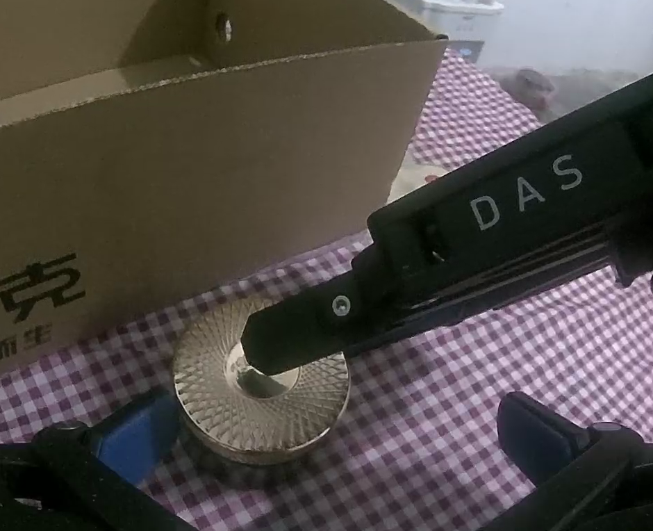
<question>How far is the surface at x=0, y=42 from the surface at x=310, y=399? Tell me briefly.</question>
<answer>Straight line: 11.4 inches.</answer>
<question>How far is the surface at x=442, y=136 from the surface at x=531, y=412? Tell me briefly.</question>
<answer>Straight line: 10.5 inches.</answer>
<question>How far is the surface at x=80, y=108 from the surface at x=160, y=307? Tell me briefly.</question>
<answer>Straight line: 4.2 inches.</answer>
